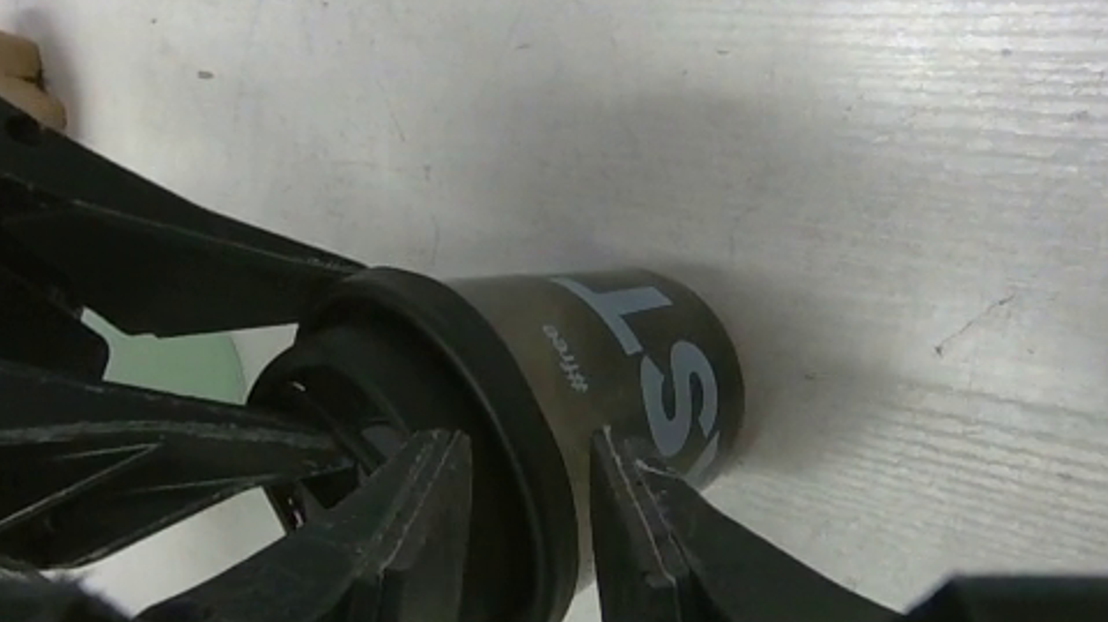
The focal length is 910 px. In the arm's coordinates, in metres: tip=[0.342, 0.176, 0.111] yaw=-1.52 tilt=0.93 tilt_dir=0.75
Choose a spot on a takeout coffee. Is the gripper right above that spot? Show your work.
Takeout coffee: at (653, 373)
Where the gripper would land: (799, 303)
Error right in the picture ~ -0.013 m
Error up in the picture ~ -0.010 m
Picture right, in the arm's axes = (cos(yaw), sin(yaw)) = (cos(-1.52), sin(-1.52)) = (0.051, -0.999)
Picture up, in the arm's axes = (-sin(yaw), cos(yaw)) = (0.999, 0.051)
Move = error right * picture right + error up * picture up = -0.013 * (0.051, -0.999) + (-0.010) * (0.999, 0.051) = (-0.011, 0.012) m
Goal = tip + move = (0.342, 0.176) + (-0.011, 0.012) = (0.331, 0.188) m
Distance to move = sqrt((-0.011)**2 + 0.012**2) = 0.016 m
Lined up (within 0.02 m)? 0.016 < 0.02, so yes
